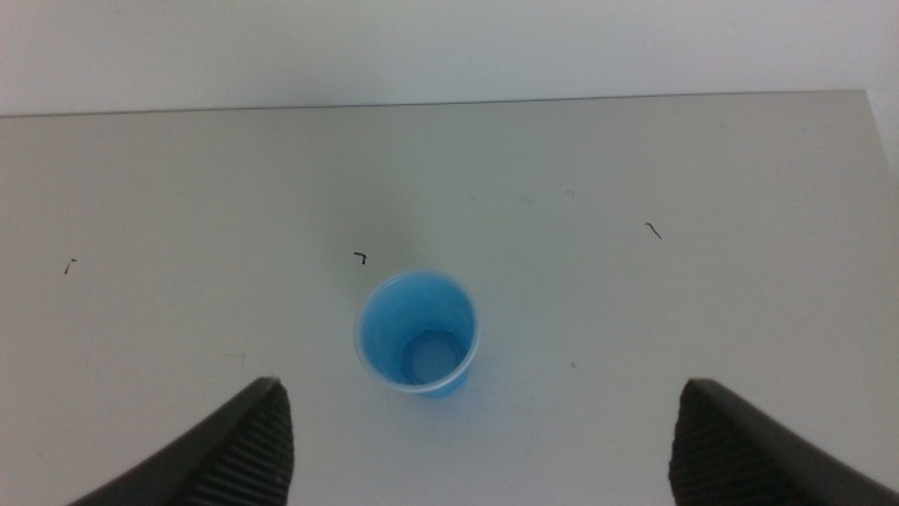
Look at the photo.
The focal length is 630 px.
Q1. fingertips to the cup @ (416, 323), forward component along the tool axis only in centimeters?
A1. approximately 27.9 cm

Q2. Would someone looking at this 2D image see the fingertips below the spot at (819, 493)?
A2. no

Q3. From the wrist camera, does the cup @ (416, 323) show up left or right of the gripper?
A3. left

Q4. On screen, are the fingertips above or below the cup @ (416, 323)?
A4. below

